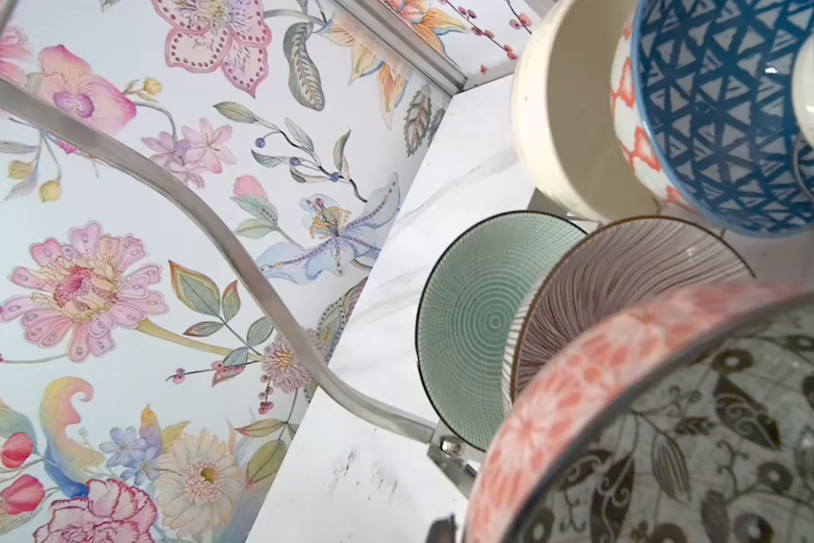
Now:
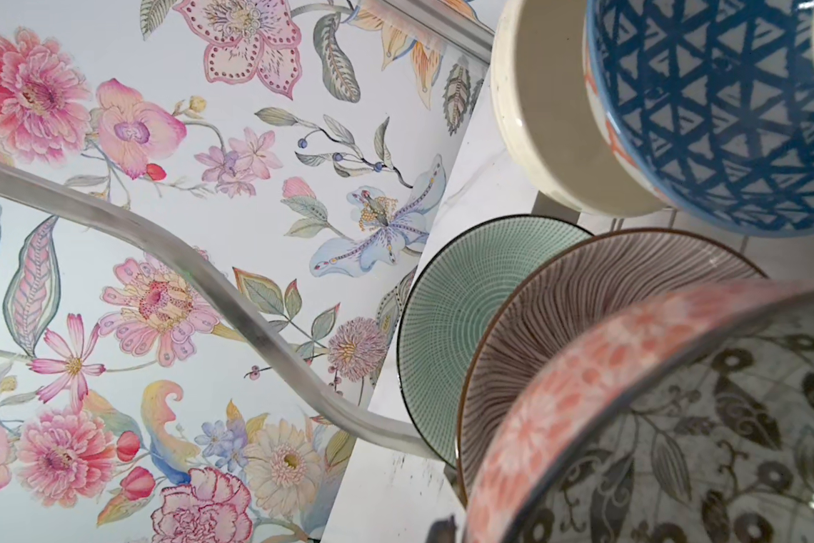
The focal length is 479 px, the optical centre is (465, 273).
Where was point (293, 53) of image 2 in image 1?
[261, 53]
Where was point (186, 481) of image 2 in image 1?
[82, 493]
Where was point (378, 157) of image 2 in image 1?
[336, 167]
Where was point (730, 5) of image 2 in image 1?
[711, 62]
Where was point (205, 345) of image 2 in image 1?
[127, 341]
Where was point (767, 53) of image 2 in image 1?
[736, 103]
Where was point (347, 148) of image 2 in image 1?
[305, 154]
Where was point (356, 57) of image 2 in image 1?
[324, 68]
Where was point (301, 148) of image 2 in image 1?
[258, 148]
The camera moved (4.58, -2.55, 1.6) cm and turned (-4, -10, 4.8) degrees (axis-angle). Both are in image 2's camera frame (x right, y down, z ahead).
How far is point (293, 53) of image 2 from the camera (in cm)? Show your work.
In image 1: (261, 53)
Lens distortion: small, but non-square pixels can throw off triangulation
Depth ≈ 62.5 cm
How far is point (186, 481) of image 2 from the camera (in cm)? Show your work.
In image 1: (82, 493)
Lens distortion: small, but non-square pixels can throw off triangulation
Depth ≈ 66.2 cm
